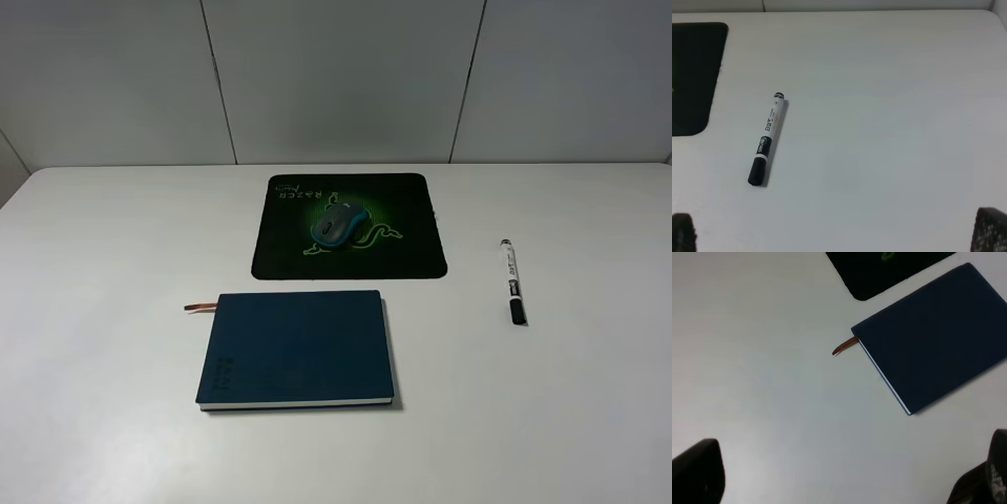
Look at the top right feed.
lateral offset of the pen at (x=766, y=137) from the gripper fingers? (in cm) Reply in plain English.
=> For the fingers to line up with the pen at (x=766, y=137), the hand should shift 6.8 cm left.
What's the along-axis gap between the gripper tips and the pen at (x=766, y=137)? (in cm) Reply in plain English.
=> The approach depth from the fingertips to the pen at (x=766, y=137) is about 31.5 cm.
